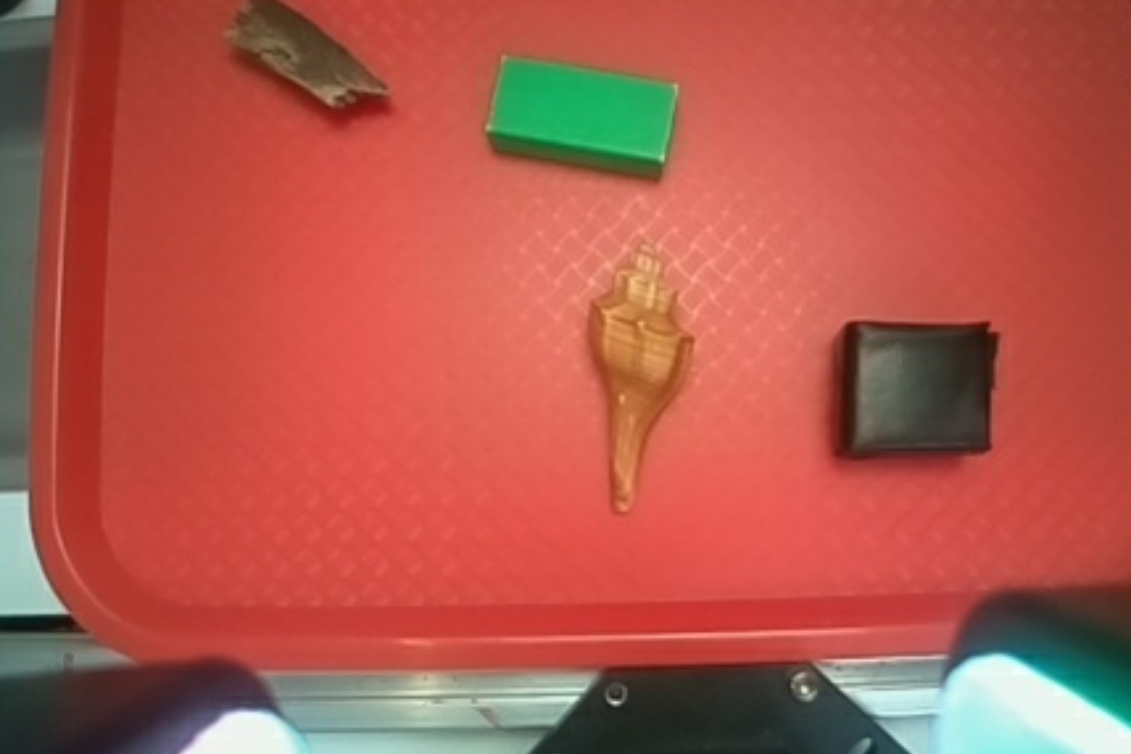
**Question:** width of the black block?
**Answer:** Around 1.9 in across.

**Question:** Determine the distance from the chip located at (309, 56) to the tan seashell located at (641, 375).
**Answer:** Roughly 6.2 in in a straight line.

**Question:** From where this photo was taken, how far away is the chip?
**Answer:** Roughly 11.4 in.

